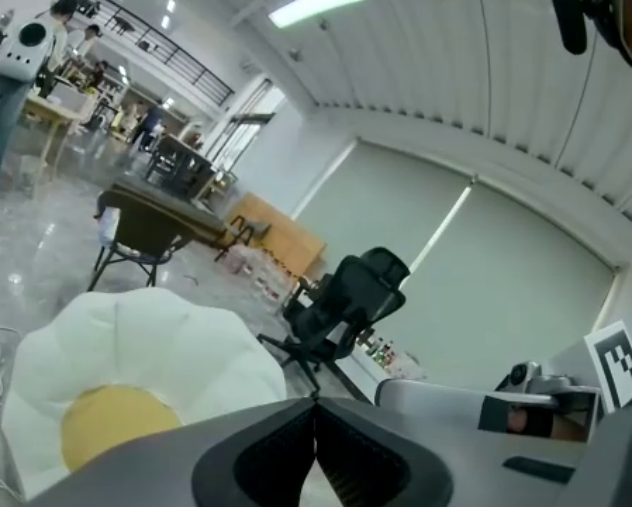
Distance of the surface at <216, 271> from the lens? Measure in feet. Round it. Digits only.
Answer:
8
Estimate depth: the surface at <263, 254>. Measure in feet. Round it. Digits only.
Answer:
8
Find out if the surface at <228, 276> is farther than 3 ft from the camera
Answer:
Yes
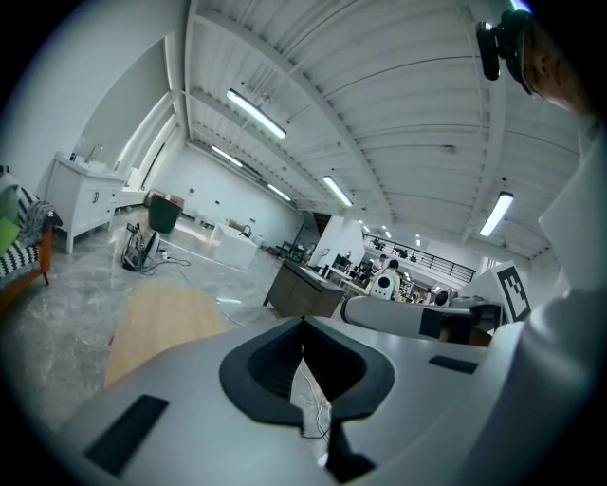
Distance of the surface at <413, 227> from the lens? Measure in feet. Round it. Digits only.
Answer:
11
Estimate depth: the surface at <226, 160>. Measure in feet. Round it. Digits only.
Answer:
15
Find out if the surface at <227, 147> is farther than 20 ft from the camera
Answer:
No
